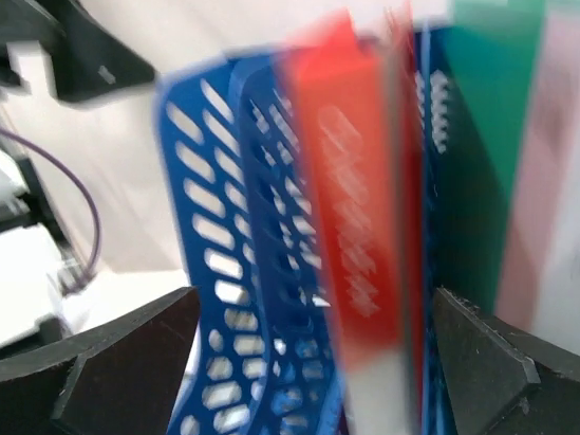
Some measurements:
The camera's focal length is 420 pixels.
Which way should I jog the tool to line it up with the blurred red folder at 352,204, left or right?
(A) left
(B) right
B
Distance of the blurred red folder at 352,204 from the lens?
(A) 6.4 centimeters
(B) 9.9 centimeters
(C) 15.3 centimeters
B
